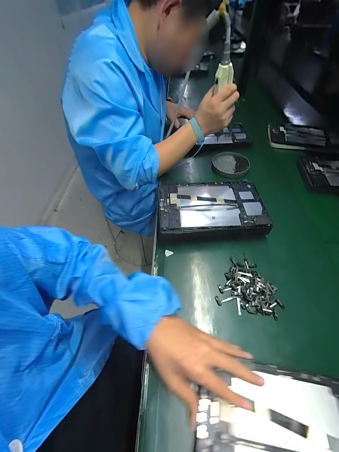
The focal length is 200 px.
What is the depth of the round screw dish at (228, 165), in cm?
63.4
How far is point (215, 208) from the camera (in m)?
0.45
